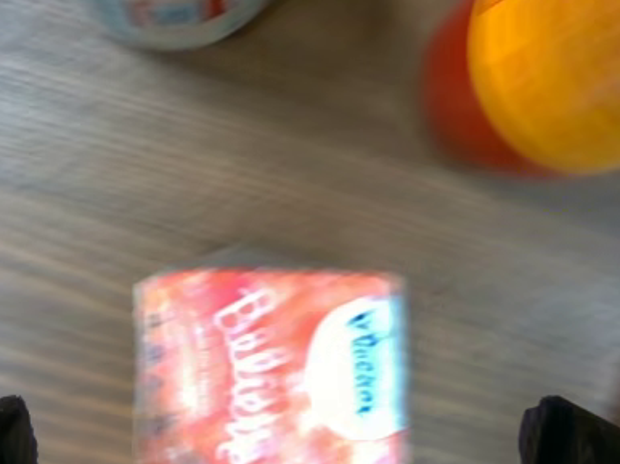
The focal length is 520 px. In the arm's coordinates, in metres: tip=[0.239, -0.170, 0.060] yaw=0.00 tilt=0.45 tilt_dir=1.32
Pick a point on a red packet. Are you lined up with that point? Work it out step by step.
Red packet: at (273, 342)
Where the gripper would land: (264, 369)
Offset right in the picture ≈ 0.002 m
Offset up in the picture ≈ 0.006 m
Picture right, in the arm's axes = (cos(yaw), sin(yaw)) = (cos(0.00), sin(0.00)) = (1.000, 0.000)
Picture up, in the arm's axes = (-sin(yaw), cos(yaw)) = (0.000, 1.000)
Move = offset right * picture right + offset up * picture up = 0.002 * (1.000, 0.000) + 0.006 * (0.000, 1.000) = (0.002, 0.006) m
Target = tip + move = (0.239, -0.170) + (0.002, 0.006) = (0.241, -0.164) m
Distance to move = sqrt(0.002^2 + 0.006^2) = 0.006 m
Lined up (within 0.02 m)? 0.006 < 0.02, so yes
